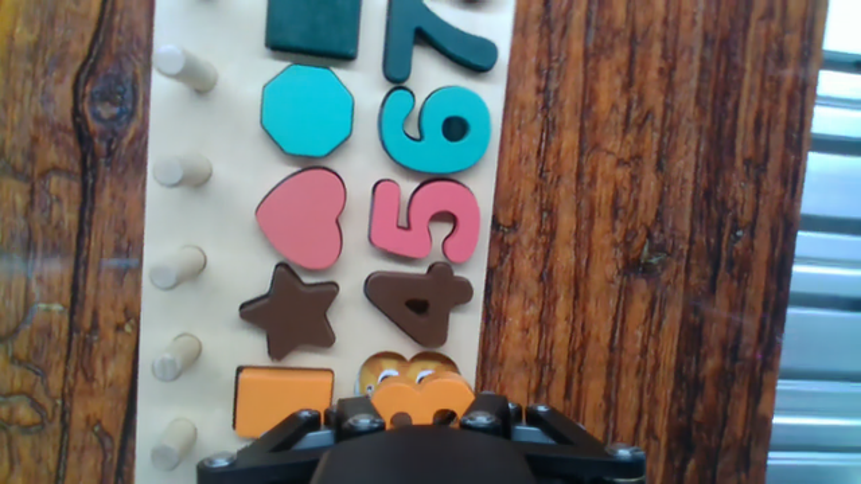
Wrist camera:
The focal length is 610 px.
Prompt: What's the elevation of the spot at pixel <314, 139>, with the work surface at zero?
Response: About 0.7 inches.

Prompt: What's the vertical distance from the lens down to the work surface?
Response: About 10.6 inches.

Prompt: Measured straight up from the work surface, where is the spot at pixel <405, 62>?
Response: About 0.7 inches.

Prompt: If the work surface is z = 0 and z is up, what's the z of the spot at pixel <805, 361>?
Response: About 0.0 inches.

